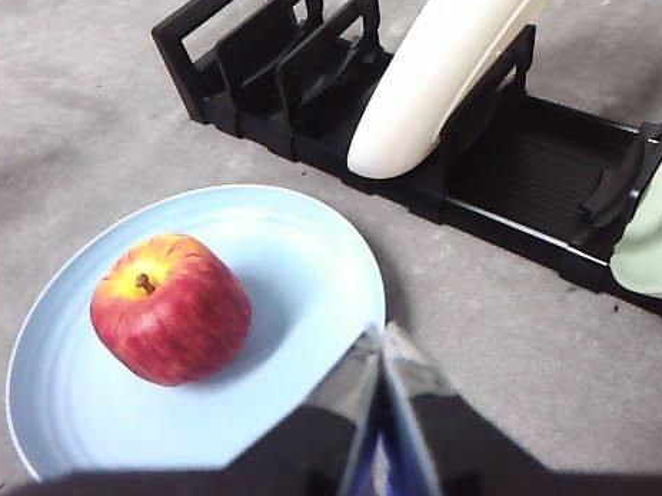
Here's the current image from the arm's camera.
Q: Give a pixel on an apple, and its distance along the optical axis in centimetres.
A: column 170, row 310, 30.1 cm
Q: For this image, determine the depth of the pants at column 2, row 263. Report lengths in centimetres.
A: pants not found
